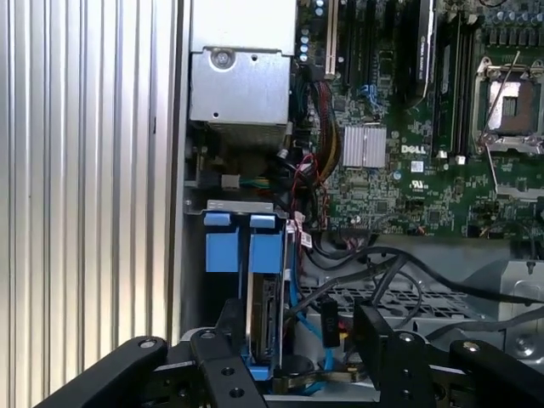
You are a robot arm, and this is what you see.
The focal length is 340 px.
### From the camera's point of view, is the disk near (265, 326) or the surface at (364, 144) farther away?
surface at (364, 144)

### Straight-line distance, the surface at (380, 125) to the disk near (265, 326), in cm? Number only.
24.0

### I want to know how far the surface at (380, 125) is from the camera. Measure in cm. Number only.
35.5

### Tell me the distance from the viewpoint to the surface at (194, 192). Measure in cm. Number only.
23.2

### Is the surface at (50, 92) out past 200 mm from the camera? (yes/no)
Yes.

